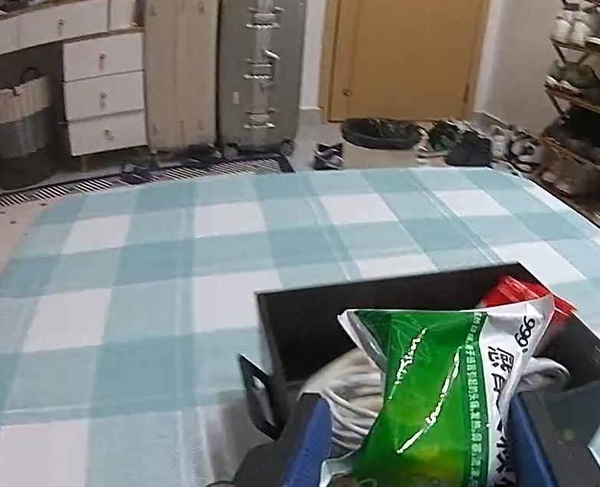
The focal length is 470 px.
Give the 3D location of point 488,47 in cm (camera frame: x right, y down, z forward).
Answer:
(104.3, -118.5, 245.9)

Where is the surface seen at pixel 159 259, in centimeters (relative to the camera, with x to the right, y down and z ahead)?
(-13.6, 1.3, 44.0)

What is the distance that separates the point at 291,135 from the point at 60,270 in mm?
1670

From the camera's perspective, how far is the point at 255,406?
0.682ft

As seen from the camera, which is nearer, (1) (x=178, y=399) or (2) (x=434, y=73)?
(1) (x=178, y=399)

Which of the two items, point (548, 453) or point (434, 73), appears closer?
point (548, 453)

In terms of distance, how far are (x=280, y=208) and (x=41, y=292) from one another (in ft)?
0.913

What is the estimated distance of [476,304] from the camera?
0.294 meters

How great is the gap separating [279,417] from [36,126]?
2014mm

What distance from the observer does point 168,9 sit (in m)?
1.644

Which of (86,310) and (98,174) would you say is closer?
(86,310)

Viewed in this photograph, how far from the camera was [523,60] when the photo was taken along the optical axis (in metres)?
2.197

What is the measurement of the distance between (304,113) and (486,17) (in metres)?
1.191

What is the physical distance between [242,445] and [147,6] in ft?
5.964

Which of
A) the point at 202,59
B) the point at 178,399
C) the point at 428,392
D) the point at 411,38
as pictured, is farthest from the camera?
the point at 411,38

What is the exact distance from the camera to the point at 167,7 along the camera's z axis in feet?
5.379

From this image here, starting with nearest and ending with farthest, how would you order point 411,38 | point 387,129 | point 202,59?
point 387,129, point 202,59, point 411,38

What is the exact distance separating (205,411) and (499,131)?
2.112 metres

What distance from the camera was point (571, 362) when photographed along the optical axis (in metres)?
0.237

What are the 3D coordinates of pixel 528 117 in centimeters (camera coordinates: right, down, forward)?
(116.8, -69.3, 222.1)

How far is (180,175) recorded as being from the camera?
73.22 inches

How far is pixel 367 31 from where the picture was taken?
7.594 feet

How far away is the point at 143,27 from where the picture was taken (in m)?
1.671
